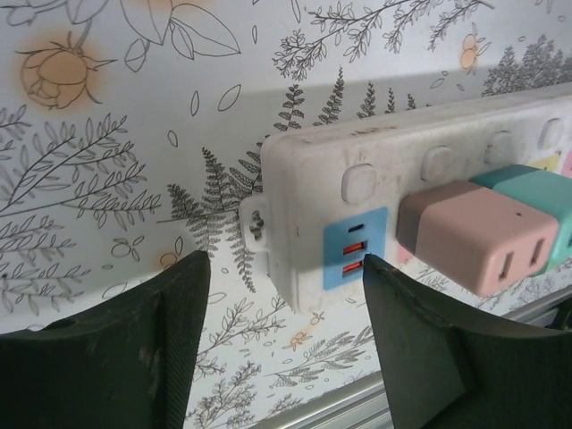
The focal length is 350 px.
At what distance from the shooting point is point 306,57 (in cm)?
14.1

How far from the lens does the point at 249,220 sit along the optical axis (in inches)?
6.01

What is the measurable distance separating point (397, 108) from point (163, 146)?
0.113 metres

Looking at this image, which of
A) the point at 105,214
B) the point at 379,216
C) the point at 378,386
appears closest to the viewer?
the point at 105,214

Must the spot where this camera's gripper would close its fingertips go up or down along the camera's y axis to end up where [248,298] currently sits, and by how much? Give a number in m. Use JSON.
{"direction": "down", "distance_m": 0.024}

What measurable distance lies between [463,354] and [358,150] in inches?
3.37

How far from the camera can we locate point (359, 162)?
5.32 inches

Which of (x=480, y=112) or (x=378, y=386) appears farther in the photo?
(x=378, y=386)

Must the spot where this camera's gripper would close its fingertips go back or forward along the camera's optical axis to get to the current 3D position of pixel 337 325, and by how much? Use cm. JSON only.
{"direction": "forward", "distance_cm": 7.1}

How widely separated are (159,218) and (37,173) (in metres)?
0.043

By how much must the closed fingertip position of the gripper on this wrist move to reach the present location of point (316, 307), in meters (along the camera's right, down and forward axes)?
(0.014, 0.023, 0.009)

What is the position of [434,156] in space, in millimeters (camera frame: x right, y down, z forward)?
(65, -25, 150)

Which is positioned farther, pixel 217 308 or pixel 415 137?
pixel 217 308

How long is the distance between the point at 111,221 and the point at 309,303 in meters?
0.088

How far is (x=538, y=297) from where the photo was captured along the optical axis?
346mm

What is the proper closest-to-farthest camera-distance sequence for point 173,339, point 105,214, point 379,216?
point 173,339
point 105,214
point 379,216

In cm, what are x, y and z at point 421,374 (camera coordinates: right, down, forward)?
(3.3, 3.8, 8.3)

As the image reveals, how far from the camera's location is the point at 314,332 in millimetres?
213

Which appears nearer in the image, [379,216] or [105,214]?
[105,214]

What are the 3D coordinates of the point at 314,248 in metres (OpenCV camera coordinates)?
(0.013, 0.013, 0.143)

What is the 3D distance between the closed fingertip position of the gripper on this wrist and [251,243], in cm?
1.9

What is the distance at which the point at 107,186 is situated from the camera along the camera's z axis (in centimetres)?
12.7

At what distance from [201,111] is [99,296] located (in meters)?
0.086

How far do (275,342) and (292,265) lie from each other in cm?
7.8

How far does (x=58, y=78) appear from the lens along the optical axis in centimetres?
10.8

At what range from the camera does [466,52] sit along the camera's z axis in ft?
0.582

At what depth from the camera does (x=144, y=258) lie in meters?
0.145
